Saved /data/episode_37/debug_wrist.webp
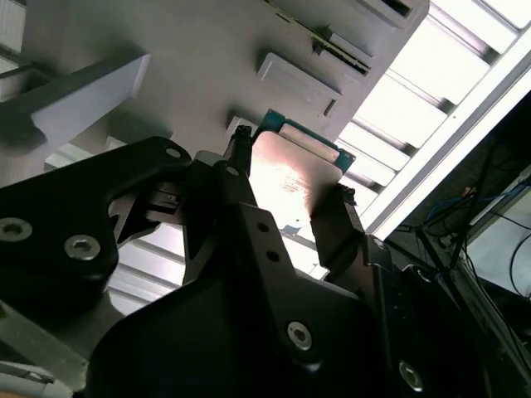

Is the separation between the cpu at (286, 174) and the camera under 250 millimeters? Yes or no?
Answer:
Yes
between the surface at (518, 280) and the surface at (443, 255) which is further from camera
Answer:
The surface at (518, 280)
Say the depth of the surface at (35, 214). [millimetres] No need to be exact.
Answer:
66 millimeters
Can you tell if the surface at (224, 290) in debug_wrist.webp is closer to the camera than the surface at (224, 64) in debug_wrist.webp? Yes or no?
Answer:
Yes
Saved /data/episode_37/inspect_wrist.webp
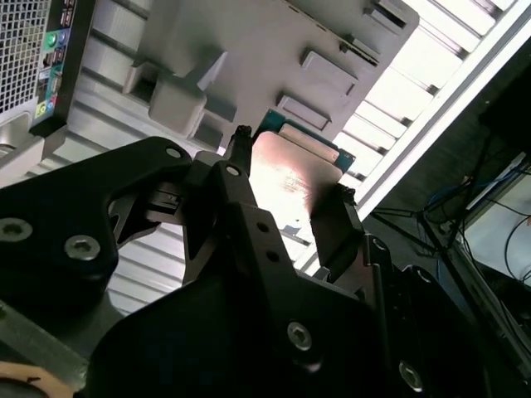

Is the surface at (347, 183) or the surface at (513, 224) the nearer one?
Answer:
The surface at (347, 183)
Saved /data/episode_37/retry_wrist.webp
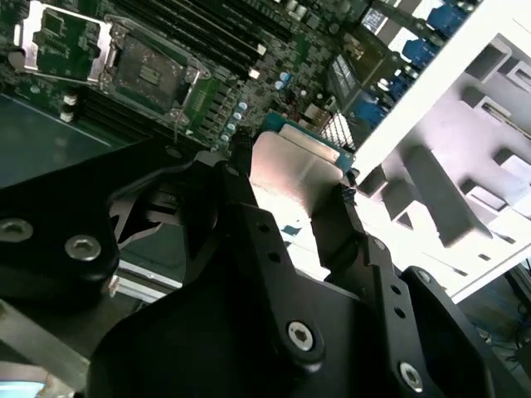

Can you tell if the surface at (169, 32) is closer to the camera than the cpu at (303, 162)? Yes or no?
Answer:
No
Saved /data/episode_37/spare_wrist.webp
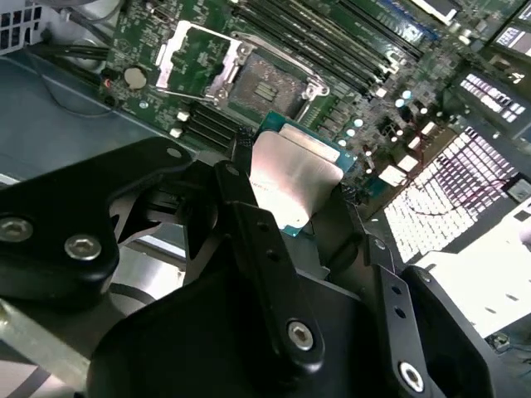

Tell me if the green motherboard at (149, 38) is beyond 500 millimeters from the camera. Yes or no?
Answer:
No
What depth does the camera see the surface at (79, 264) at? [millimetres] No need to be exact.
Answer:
60 millimeters
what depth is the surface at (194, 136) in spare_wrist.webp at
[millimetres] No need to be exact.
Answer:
340 millimeters
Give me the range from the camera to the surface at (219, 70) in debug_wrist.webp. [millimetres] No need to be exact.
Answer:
221 millimeters
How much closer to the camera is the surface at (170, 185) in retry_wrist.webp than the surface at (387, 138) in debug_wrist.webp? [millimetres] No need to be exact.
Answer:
151 millimeters
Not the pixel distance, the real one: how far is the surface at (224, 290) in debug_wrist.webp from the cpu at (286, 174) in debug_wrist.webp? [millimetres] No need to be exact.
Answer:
80 millimeters
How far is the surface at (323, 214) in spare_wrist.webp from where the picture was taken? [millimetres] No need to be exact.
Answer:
151 millimeters
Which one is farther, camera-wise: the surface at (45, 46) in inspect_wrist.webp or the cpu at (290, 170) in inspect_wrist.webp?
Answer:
The surface at (45, 46) in inspect_wrist.webp
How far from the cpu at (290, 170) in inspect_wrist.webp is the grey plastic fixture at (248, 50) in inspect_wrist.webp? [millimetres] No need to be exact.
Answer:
215 millimeters
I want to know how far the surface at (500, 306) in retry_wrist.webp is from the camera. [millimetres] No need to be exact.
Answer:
1757 millimeters
